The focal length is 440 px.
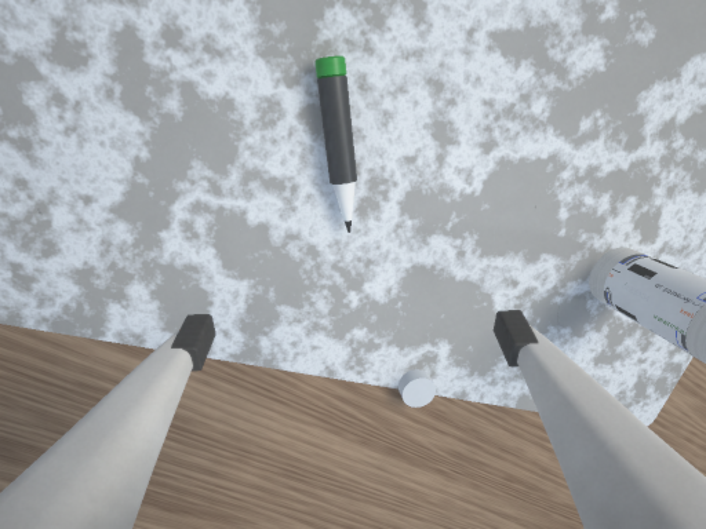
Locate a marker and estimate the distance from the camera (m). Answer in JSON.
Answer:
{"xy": [338, 131], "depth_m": 0.231}

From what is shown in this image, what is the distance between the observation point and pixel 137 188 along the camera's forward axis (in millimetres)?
238

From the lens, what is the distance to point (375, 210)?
26.7 cm

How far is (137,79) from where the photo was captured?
0.220 metres

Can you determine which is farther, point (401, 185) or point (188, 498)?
point (188, 498)

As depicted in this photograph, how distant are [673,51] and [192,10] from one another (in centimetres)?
27.9

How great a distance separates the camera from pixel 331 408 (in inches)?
12.30

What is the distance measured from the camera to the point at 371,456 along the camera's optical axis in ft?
1.099

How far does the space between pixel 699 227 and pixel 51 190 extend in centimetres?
41.9

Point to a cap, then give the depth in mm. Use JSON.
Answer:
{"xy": [417, 387], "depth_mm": 305}

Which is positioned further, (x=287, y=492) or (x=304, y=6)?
(x=287, y=492)

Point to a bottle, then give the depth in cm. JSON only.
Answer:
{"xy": [654, 296], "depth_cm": 26.2}

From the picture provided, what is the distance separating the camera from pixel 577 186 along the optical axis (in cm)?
28.6

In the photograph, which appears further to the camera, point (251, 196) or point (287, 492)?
point (287, 492)

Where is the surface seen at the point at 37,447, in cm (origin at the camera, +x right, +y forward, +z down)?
(-20.3, 28.1, 11.7)

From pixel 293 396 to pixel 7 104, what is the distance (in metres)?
0.230

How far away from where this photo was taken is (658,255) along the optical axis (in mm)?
318

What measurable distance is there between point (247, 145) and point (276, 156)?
17 mm

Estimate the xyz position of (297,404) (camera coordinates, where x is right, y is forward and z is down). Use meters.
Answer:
(-0.039, 0.306, 0.098)

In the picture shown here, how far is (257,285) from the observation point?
0.885 ft
